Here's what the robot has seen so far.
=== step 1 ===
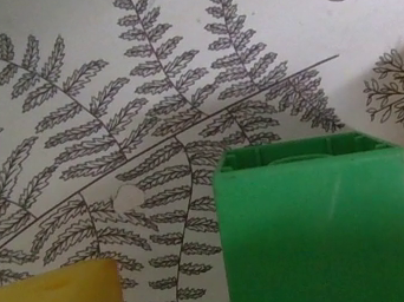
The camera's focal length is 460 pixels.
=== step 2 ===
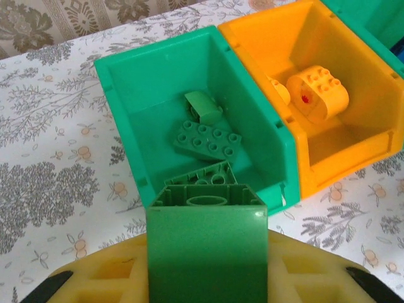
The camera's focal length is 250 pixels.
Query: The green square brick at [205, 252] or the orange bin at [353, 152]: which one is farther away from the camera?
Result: the orange bin
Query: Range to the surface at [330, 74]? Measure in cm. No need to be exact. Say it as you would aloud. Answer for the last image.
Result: twenty-six centimetres
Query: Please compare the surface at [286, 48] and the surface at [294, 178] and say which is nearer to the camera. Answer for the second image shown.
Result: the surface at [294, 178]
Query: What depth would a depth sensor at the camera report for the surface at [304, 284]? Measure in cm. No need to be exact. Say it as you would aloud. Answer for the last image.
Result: six centimetres
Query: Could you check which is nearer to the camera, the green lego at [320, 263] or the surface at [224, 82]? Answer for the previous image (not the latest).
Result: the green lego at [320, 263]
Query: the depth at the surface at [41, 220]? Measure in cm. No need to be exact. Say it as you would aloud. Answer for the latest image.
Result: twenty-three centimetres
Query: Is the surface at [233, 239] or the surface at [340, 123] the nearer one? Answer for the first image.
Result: the surface at [233, 239]
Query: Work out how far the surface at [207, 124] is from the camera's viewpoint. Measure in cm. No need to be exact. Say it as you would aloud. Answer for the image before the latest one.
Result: ten centimetres
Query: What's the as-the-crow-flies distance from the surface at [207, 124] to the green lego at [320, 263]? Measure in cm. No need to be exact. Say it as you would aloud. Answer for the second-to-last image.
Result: four centimetres
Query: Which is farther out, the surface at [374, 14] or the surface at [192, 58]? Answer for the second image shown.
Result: the surface at [374, 14]
